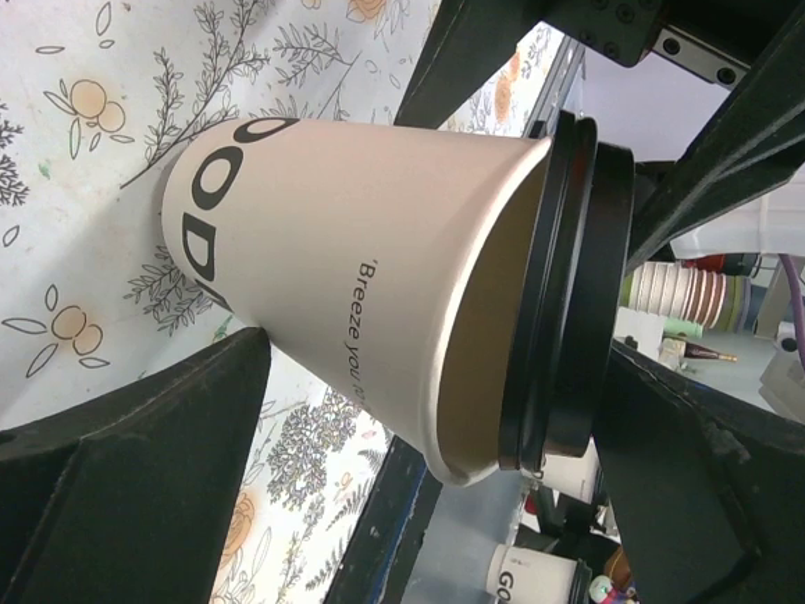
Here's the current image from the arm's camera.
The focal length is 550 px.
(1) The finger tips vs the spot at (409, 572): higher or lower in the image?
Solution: higher
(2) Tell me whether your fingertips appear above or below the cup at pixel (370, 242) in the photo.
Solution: below
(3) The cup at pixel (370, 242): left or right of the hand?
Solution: left
